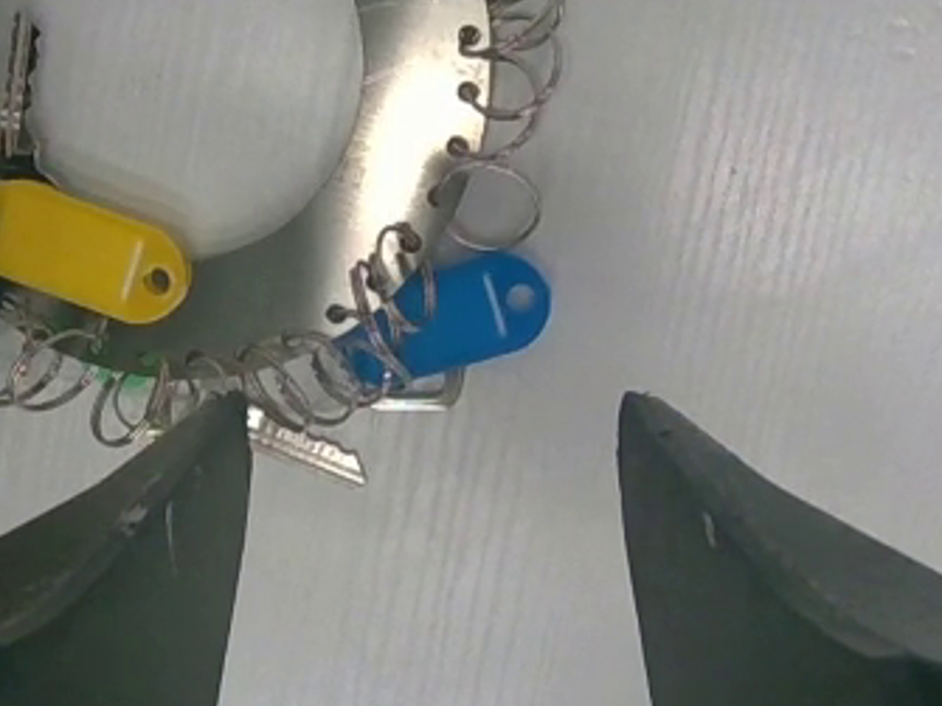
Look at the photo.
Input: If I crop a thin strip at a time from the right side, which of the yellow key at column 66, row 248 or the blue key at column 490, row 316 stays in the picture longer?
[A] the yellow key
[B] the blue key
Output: A
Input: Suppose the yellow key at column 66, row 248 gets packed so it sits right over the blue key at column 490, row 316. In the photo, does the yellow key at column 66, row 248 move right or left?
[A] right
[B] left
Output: A
